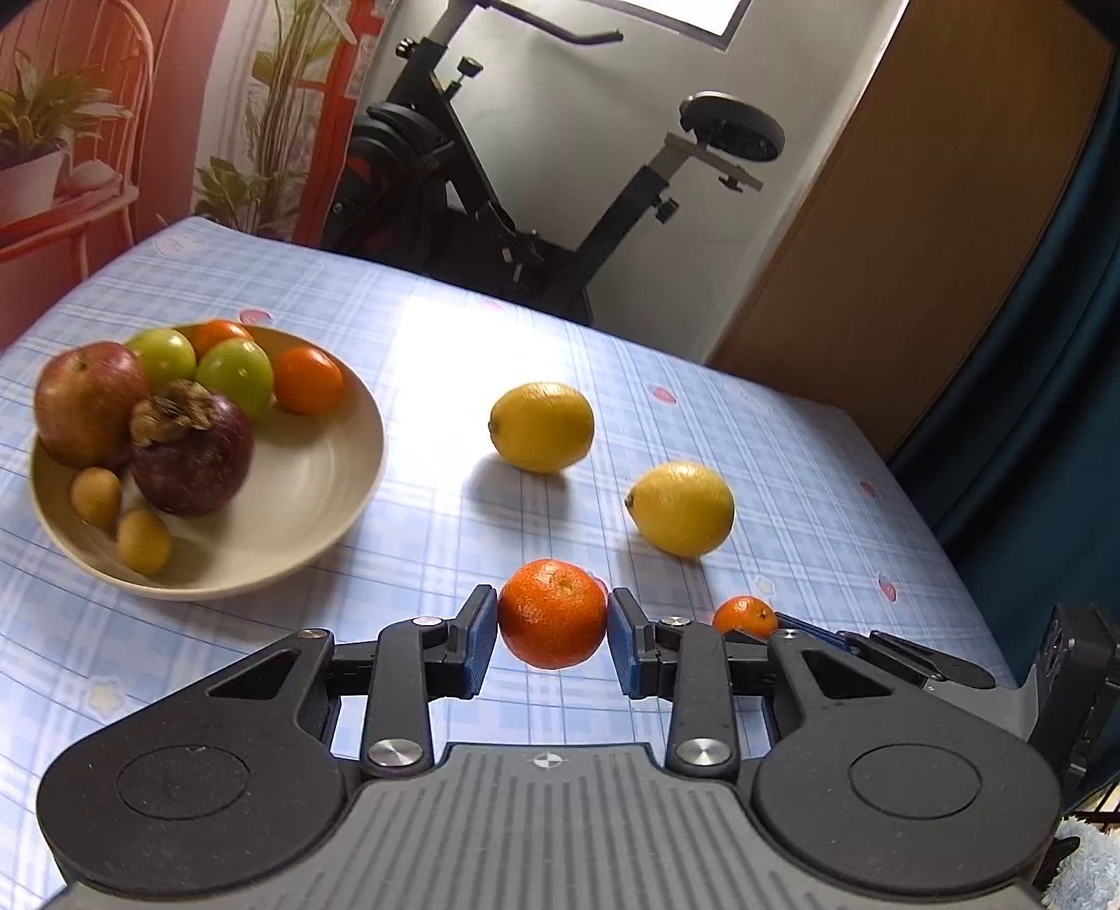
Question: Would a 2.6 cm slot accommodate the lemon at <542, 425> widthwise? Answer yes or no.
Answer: no

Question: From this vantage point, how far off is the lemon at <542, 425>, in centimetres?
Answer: 28.7 cm

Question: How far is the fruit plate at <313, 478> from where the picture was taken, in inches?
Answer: 9.7 in

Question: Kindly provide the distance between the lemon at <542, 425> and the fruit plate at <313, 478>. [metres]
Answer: 0.126 m

